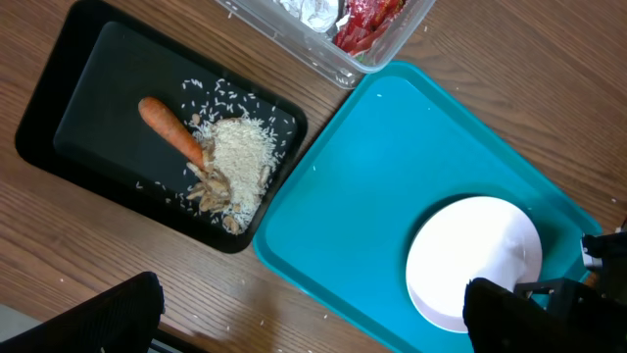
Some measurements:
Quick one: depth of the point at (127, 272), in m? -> 0.39
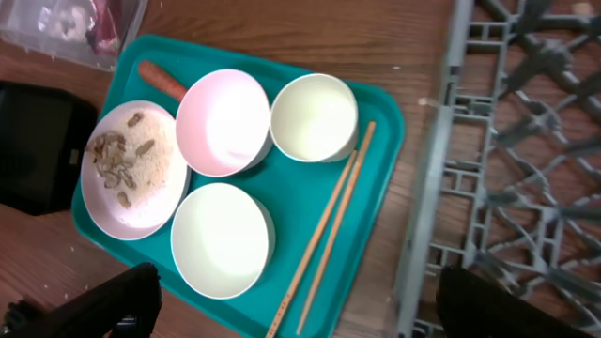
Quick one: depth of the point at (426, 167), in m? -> 0.22
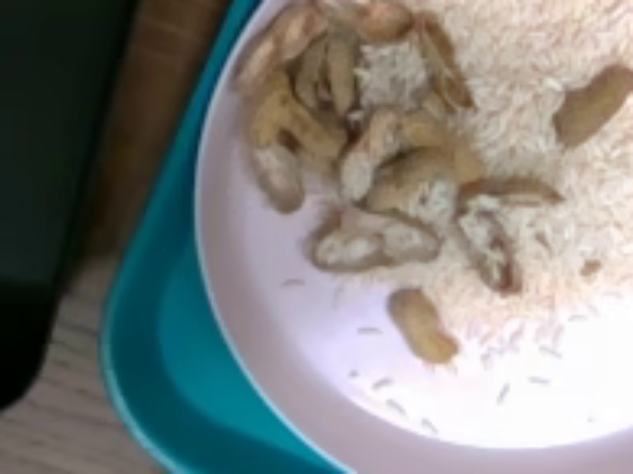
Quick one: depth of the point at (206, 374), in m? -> 0.32
